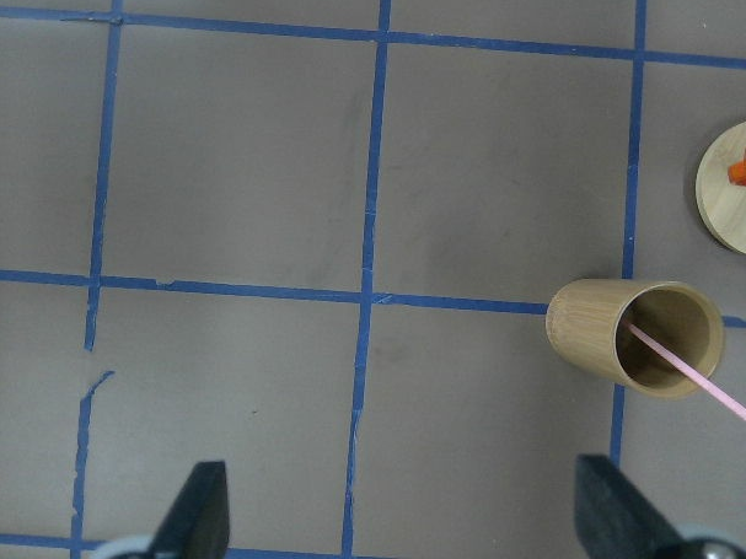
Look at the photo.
Must the jaws be moved left so they line up with the pink chopstick?
A. No B. Yes
Answer: A
